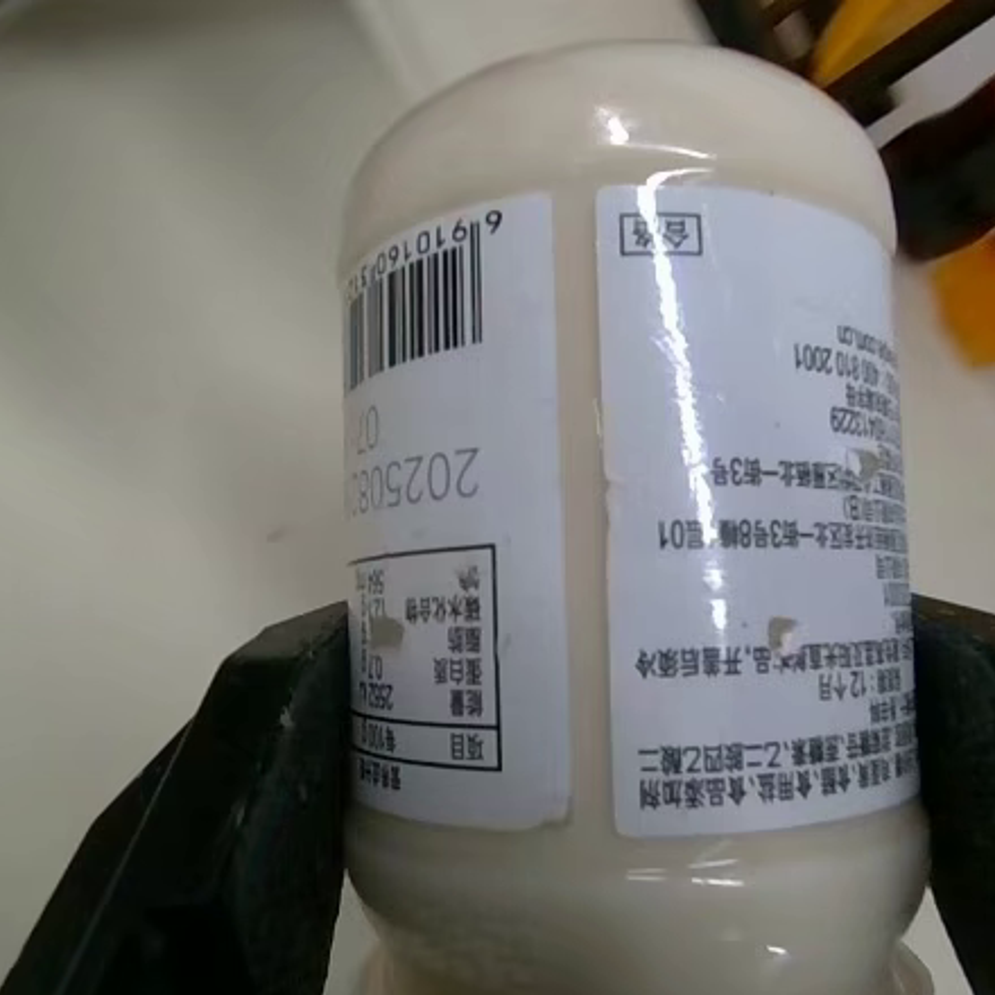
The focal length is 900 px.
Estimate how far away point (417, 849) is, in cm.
7.3
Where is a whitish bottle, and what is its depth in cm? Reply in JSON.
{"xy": [620, 478], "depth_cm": 6.8}
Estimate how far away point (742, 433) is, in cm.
7.0
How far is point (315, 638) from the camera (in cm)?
8.2
